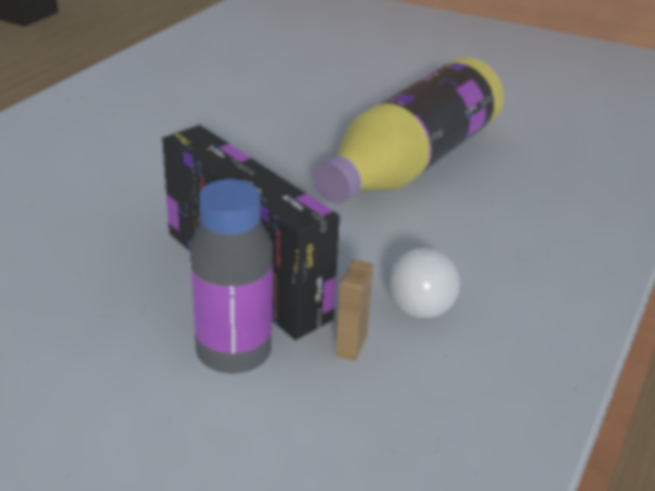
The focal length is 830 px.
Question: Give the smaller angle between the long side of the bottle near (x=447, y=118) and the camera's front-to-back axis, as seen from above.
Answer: 35 degrees.

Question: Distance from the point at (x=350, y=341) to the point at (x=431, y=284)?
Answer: 5.6 centimeters.

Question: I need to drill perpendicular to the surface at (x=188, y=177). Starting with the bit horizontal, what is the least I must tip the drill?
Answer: 0 degrees.

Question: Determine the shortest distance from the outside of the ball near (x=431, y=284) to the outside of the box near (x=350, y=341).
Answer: 2.1 centimeters.

